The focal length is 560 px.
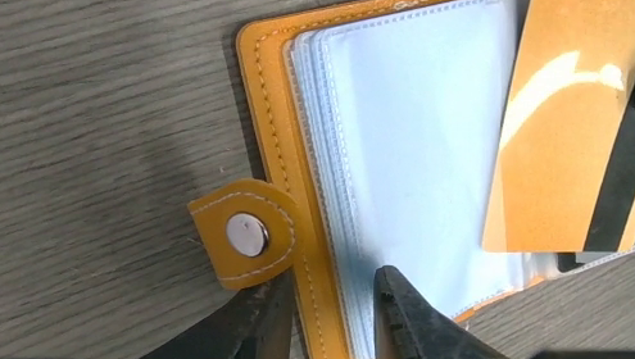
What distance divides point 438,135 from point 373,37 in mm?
32

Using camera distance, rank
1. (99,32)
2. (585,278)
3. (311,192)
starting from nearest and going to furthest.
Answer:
(99,32) → (311,192) → (585,278)

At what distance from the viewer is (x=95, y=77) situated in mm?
121

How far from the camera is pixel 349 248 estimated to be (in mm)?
147

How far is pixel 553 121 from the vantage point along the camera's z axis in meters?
0.154

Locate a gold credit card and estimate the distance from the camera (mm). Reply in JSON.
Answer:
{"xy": [565, 114], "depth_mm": 154}

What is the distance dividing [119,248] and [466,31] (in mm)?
102

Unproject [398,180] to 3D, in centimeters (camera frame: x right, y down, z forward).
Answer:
(2.2, 0.0, 14.7)

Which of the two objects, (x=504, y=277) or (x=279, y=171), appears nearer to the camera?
(x=279, y=171)

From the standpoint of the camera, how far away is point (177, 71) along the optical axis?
0.127m

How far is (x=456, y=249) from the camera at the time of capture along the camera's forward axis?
0.160m

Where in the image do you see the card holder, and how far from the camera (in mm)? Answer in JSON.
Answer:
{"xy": [280, 114], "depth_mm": 132}

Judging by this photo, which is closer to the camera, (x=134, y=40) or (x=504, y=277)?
(x=134, y=40)

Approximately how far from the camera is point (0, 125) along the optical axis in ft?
0.380

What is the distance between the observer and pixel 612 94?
0.152 meters

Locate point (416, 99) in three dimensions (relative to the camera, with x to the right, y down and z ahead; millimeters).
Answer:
(25, -20, 143)

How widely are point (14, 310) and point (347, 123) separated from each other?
3.47 inches

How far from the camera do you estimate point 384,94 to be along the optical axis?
139mm

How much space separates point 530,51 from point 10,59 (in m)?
0.123
